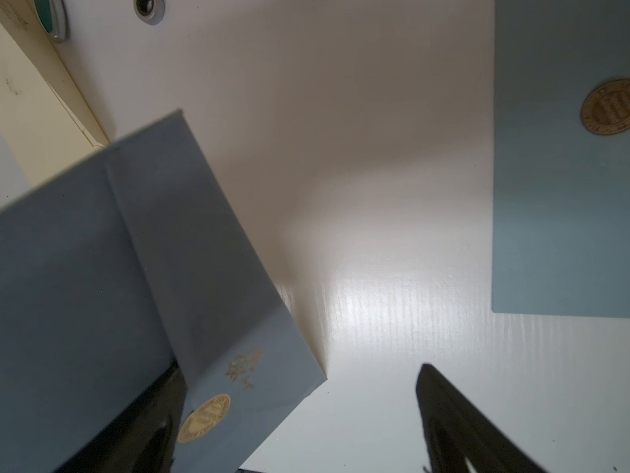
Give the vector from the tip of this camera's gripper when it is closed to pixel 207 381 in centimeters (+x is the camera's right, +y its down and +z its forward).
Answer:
(-3.8, 0.6, 1.0)

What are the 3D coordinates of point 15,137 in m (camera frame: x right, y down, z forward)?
(-0.310, -0.095, 0.250)

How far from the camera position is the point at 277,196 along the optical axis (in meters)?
0.205

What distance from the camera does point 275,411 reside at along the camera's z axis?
0.561 feet

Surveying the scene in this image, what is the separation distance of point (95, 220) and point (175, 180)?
0.024 metres

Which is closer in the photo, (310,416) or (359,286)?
(359,286)

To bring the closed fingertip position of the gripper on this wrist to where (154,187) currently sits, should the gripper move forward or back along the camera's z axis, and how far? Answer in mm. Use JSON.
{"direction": "back", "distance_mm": 18}

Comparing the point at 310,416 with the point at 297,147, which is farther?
the point at 310,416

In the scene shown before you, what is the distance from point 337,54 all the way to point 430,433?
7.82 inches

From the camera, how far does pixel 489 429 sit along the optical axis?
0.073 meters

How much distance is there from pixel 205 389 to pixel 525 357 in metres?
0.204

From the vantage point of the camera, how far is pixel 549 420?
0.193 meters

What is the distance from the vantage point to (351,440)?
0.229m

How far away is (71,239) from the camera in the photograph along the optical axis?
0.068 m

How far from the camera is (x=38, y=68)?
0.198 m

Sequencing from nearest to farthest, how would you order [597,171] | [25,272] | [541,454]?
[25,272] → [597,171] → [541,454]

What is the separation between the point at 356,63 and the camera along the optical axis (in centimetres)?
17.8

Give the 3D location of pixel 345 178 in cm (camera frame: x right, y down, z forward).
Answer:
(2.2, -3.9, 19.2)

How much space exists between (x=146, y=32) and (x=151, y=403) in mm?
253

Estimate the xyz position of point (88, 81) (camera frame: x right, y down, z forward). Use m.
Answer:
(-0.205, -0.130, 0.222)

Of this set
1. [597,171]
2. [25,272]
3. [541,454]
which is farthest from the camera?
[541,454]

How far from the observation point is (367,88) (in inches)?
7.05

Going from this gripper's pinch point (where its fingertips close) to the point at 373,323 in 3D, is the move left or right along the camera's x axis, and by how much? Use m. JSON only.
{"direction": "right", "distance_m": 0.050}

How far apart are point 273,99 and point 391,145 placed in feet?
0.298

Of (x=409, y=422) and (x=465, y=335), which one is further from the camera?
(x=409, y=422)

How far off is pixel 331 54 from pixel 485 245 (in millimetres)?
157

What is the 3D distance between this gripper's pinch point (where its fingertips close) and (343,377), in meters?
0.140
